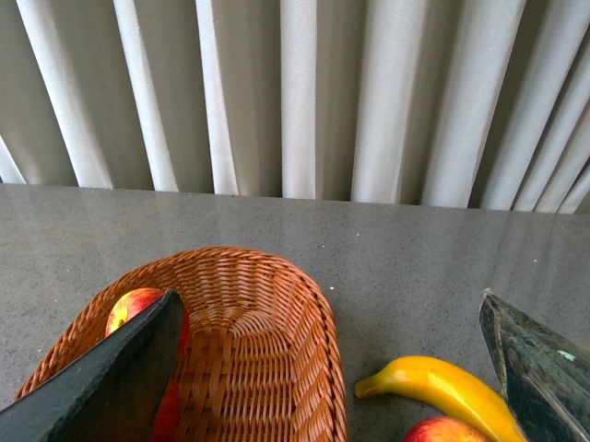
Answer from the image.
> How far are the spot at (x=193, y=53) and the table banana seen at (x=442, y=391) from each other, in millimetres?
About 591 millimetres.
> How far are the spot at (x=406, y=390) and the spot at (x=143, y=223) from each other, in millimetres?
About 486 millimetres.
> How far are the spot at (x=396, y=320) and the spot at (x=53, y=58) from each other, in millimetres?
About 647 millimetres.
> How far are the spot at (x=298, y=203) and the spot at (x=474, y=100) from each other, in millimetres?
About 332 millimetres.
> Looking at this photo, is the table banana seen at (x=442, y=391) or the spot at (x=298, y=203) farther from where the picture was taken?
The spot at (x=298, y=203).
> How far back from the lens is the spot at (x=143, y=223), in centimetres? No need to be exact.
About 62 centimetres.
